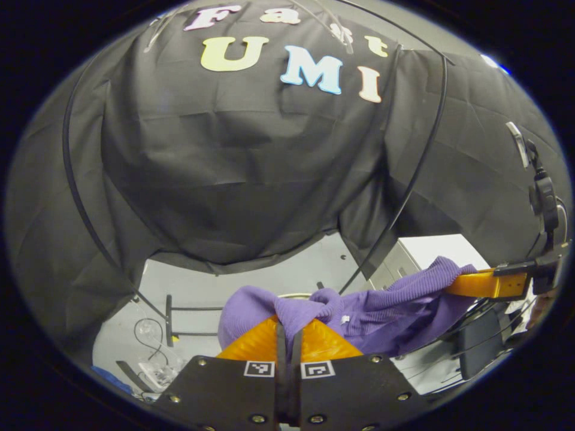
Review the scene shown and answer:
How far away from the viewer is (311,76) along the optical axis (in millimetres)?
671

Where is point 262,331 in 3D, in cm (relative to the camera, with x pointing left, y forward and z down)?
(1.5, 10.0, 8.4)

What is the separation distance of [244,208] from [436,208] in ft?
3.87

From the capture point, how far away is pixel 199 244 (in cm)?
103.2

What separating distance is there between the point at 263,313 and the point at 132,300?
122.8cm

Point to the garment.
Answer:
[380, 305]

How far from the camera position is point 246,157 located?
80.8 cm

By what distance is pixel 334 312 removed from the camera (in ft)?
0.43

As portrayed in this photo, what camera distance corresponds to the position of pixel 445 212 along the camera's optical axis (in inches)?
35.15

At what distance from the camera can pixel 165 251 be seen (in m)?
1.03

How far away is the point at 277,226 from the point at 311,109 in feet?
2.38

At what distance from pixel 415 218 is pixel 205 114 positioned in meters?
1.40

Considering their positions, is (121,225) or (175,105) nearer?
(175,105)

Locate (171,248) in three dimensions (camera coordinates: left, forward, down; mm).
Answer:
(728, 1022, 234)

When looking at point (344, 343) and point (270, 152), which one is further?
point (270, 152)

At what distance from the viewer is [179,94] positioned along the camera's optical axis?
55.6 cm

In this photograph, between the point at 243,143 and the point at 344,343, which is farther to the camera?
the point at 243,143

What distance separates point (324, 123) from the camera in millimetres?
835
